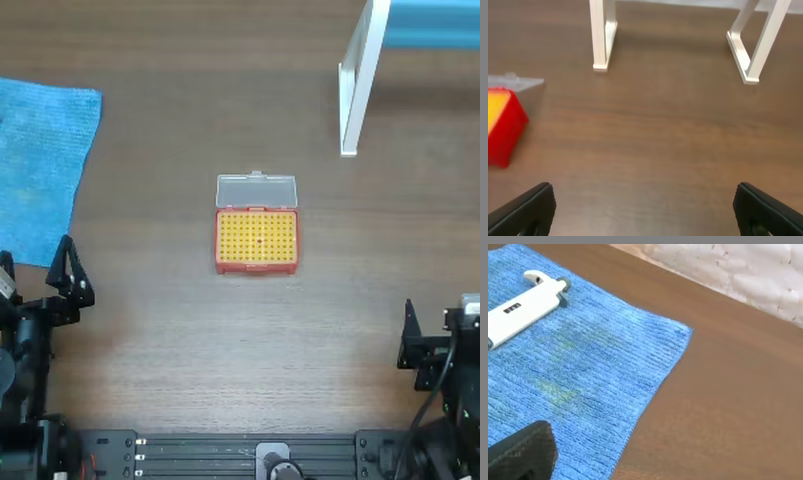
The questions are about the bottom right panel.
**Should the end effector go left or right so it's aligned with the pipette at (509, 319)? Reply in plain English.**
The pipette at (509, 319) lies to the gripper's left.

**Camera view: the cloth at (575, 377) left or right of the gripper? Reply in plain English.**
Horizontally, the cloth at (575, 377) is offset from the gripper to the left.

